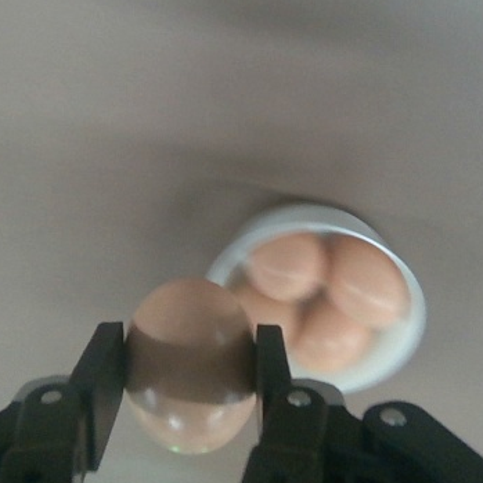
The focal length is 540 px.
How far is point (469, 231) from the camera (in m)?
0.322
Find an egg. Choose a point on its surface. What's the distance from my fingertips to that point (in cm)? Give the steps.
Where the fingertips would meet: at (192, 357), depth ~ 16.4 cm
Egg: at (188, 339), depth ~ 14.4 cm
Forward = object depth - fingertip depth = 14.4 - 16.4 = -2.0 cm
Right of the fingertips ~ 0.0 cm
Down from the fingertips ~ -1.2 cm
Total distance = sqrt(forward**2 + right**2 + down**2) = sqrt((-2.0)**2 + 0.0**2 + (-1.2)**2) = 2.3 cm
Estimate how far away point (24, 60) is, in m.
0.306
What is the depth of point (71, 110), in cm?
31.6
